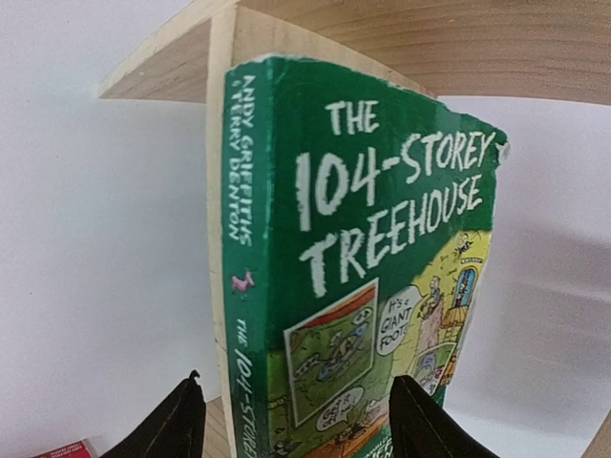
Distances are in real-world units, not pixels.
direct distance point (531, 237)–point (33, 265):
51.3 cm.
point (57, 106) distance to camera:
21.3 cm.
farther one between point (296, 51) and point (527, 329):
Point (527, 329).
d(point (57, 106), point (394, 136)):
27.4 cm.
